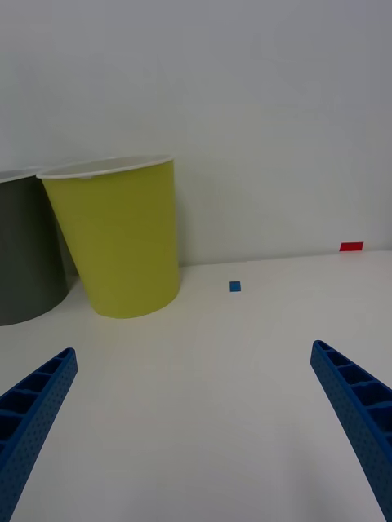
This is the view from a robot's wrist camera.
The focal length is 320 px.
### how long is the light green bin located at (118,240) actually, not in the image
28.2 centimetres

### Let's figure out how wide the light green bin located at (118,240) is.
17.5 centimetres

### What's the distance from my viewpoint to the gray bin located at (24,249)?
53.0 centimetres

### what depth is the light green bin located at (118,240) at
46.4 centimetres

